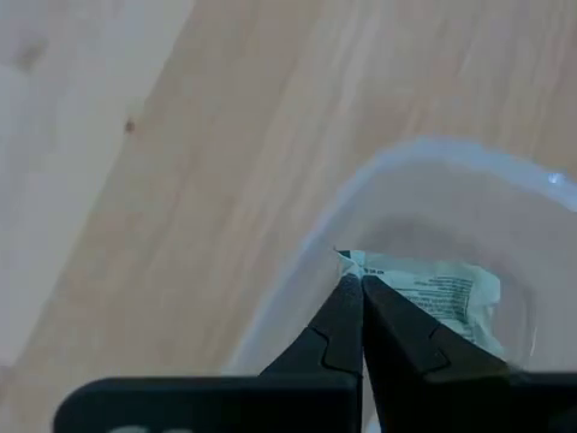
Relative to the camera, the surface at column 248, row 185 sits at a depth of 140mm.
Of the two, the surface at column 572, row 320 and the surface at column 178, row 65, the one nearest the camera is the surface at column 572, row 320.
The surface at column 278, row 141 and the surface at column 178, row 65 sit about 49mm from each other.
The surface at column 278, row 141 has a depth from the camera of 143mm.
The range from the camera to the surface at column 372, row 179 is 137mm.
